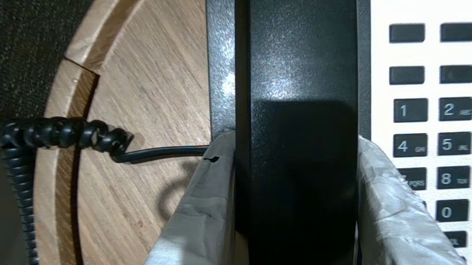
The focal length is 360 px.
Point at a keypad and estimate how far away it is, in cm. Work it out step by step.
Location: (456, 141)
Edges: (438, 143), (471, 143)
Apparent size = 471 - 438 = 33 px
Physical size ≈ 1.6 cm
Depth = focal length × physical size / apparent size = 360 × 1.6 / 33 = 17.5 cm
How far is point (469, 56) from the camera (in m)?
0.168
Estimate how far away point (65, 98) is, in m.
0.187
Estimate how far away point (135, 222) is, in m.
0.197
